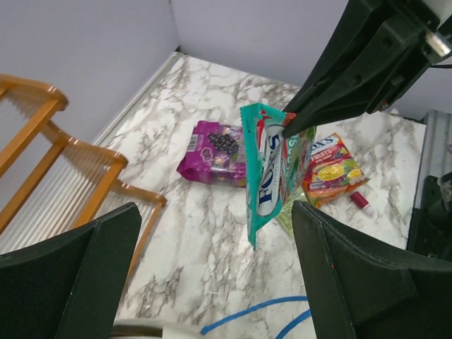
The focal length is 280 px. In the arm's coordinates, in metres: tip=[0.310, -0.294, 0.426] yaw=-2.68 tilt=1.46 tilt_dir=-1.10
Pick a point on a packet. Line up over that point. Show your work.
Packet: pixel (265, 169)
Where the gripper would land: (233, 310)
Offset right in the image ≈ 0.039 m
Offset up in the image ≈ 0.076 m
Image right, in the arm's axes = (cos(yaw), sin(yaw)) = (cos(-2.68), sin(-2.68)) = (-0.895, -0.445)
Image up, in the arm's axes = (-sin(yaw), cos(yaw)) = (0.445, -0.895)
Move = offset right × image right + offset up × image up = 0.039 × (-0.895, -0.445) + 0.076 × (0.445, -0.895) = (-0.001, -0.085) m
Goal = tip + move = (0.310, -0.294) + (-0.001, -0.085) = (0.309, -0.379) m
Length of the move = √((-0.001)² + (-0.085)²) = 0.085 m
Already lined up (within 0.02 m)? 0.085 ≥ 0.02, so no
